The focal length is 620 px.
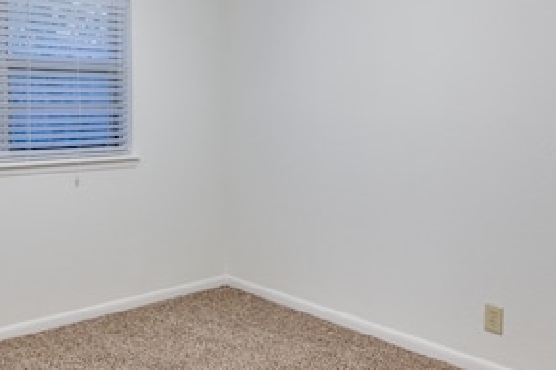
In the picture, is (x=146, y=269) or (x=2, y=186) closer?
(x=2, y=186)

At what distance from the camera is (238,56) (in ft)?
12.6

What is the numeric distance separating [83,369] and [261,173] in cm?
157

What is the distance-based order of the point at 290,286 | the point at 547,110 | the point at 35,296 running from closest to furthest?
the point at 547,110
the point at 35,296
the point at 290,286

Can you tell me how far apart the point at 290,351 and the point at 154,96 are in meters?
1.60

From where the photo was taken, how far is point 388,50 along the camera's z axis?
3100 millimetres

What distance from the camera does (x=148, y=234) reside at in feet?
12.0

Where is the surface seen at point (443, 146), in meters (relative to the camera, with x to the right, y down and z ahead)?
(0.74, -0.19, 2.97)

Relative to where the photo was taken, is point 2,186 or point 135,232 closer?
point 2,186

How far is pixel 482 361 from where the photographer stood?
2940 millimetres

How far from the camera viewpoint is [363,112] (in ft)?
10.6

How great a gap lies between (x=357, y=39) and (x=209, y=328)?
1.70 metres

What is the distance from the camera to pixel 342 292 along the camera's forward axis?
137 inches

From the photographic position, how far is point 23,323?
3.13m

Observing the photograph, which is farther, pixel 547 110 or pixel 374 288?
pixel 374 288

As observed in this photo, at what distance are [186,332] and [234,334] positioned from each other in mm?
247

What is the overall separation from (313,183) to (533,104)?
1.25 m

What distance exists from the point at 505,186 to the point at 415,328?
0.83 meters

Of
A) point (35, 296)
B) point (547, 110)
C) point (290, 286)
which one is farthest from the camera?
point (290, 286)

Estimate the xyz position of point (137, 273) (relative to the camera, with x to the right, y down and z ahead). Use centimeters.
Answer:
(-83, 51, 362)

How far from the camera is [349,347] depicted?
3171mm

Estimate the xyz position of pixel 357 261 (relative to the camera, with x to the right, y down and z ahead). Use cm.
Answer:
(39, 38, 337)

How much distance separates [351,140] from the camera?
3.32 metres
